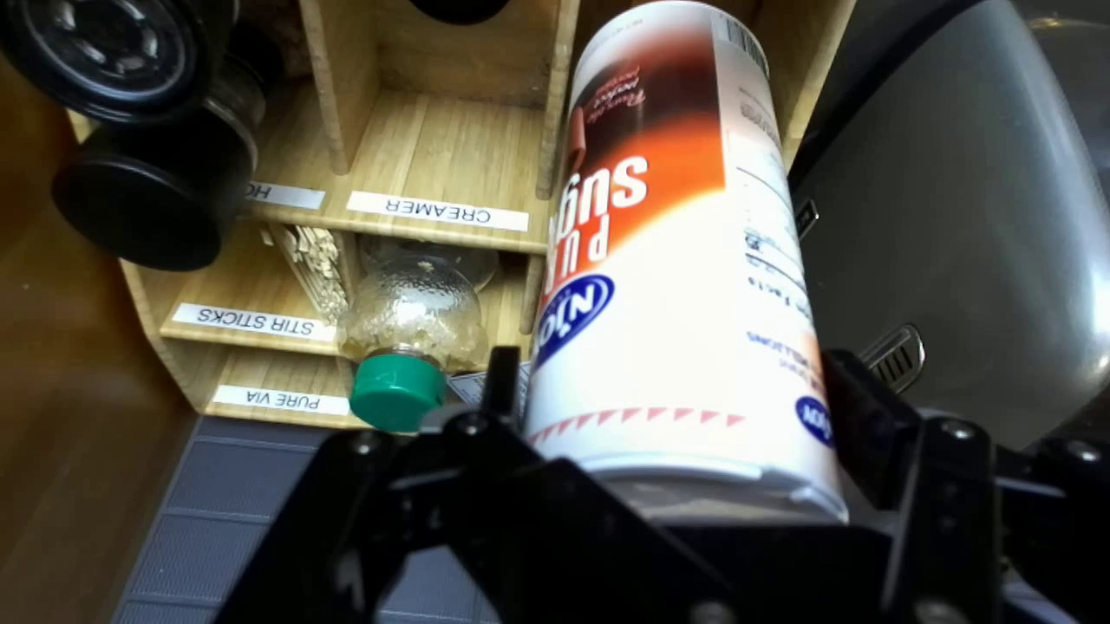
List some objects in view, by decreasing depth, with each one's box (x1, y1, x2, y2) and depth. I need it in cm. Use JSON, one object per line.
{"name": "wooden coffee organizer", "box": [121, 0, 854, 427], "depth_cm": 33.3}
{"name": "clear bottle green cap", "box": [349, 354, 447, 432], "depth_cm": 26.6}
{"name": "black lidded jar", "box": [53, 24, 283, 271], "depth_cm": 22.4}
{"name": "black lidded jar", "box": [0, 0, 238, 124], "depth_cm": 19.2}

